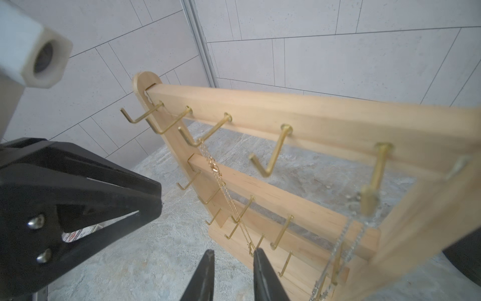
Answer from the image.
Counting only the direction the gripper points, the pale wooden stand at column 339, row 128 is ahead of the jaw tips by 0.6 centimetres.
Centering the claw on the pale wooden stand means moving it 4.4 centimetres to the right and 6.7 centimetres up.
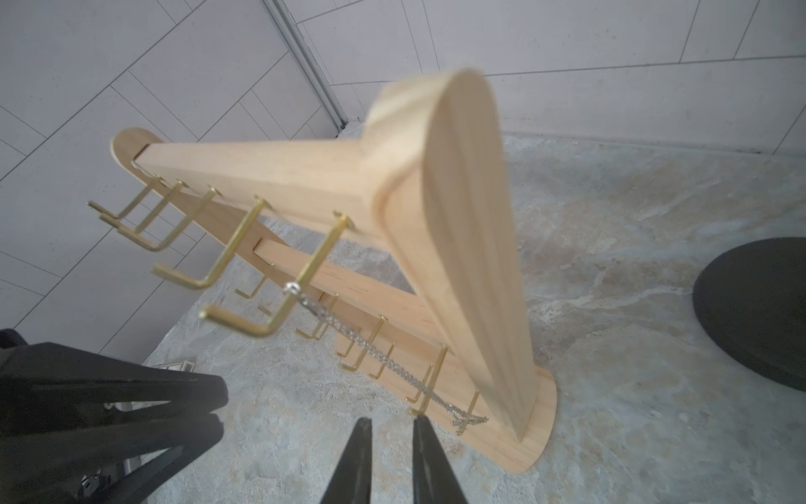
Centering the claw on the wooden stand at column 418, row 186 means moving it 0.4 centimetres to the right and 7.9 centimetres up.
